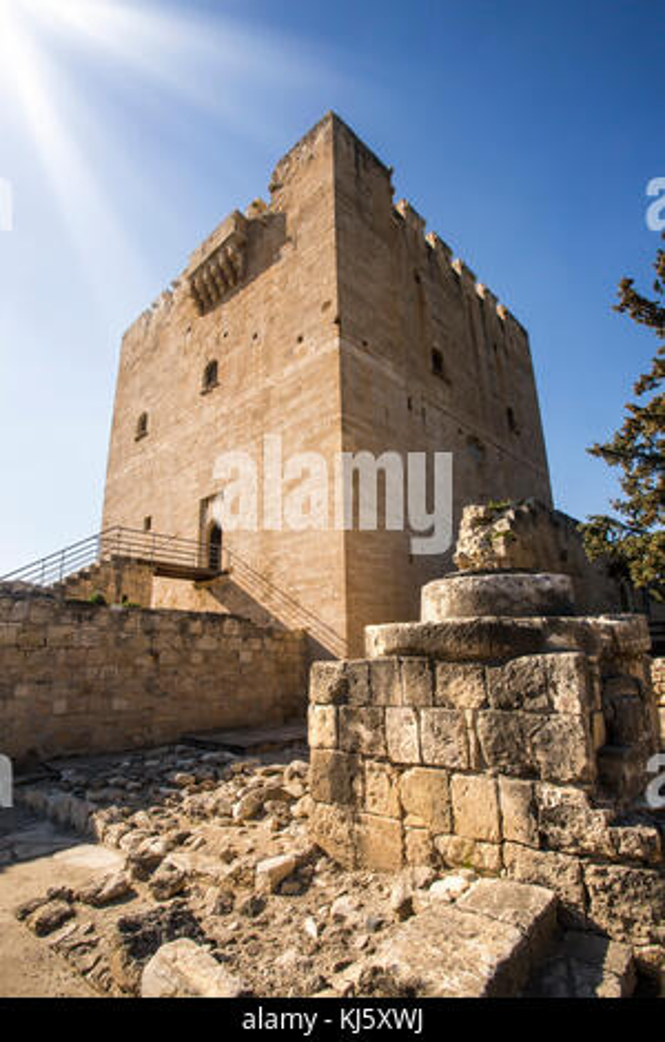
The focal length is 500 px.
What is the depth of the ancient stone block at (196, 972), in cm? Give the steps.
Endpoints: (139, 984), (241, 984)
Actual span ≈ 37.4 cm
Apparent span = 241 − 139 = 102 px
Distance = focal length × actual span ÷ apparent span = 500 × 37.4 ÷ 102 = 183.3 cm
